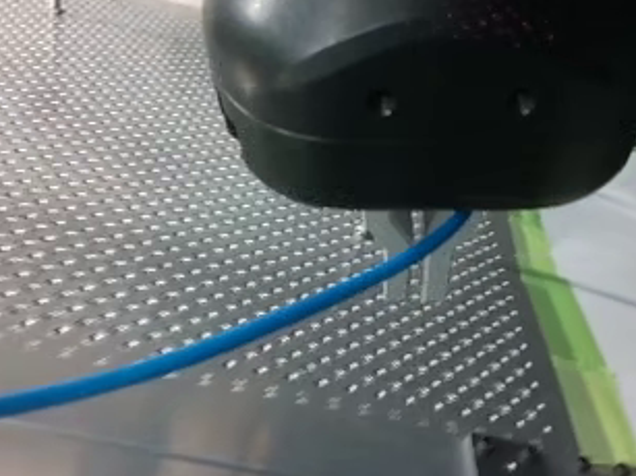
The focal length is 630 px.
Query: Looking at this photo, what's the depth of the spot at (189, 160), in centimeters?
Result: 58 centimeters
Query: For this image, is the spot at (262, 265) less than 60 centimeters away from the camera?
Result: Yes
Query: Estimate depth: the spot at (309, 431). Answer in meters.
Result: 0.37 meters
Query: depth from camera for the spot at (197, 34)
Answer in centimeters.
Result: 85 centimeters
